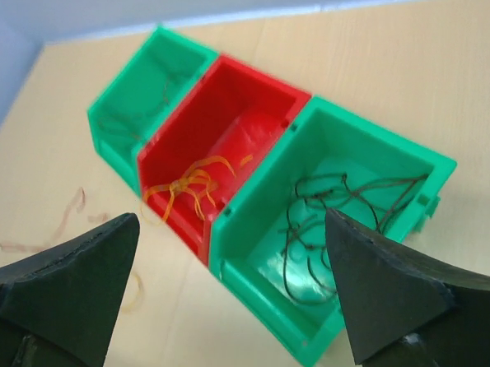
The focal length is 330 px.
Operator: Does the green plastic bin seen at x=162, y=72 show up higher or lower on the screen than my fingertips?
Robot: The green plastic bin seen at x=162, y=72 is higher in the image.
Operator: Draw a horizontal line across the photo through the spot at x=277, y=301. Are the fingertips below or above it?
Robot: In the photo, the fingertips are above the spot at x=277, y=301.
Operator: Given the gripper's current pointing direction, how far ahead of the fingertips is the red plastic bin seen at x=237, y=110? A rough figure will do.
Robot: Something like 22 centimeters.
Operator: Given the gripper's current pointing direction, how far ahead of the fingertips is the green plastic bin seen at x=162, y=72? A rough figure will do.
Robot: Something like 29 centimeters.
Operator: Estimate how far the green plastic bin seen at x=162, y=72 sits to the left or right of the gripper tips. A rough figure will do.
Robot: Best guess: 10 centimeters to the left.
